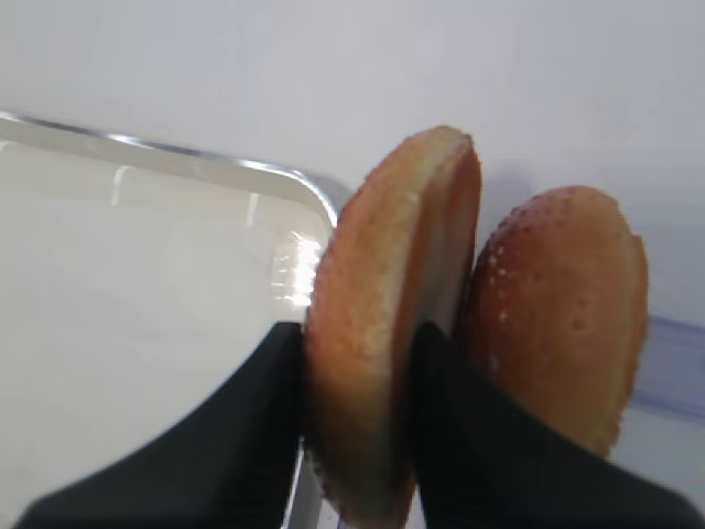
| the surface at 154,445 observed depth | 7.2 centimetres |
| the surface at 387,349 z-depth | 9.5 centimetres |
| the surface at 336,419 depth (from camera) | 9.9 centimetres |
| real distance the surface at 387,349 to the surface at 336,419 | 1.7 centimetres |
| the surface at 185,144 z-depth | 23.5 centimetres |
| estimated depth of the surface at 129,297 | 23.9 centimetres |
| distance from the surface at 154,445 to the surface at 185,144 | 18.5 centimetres |
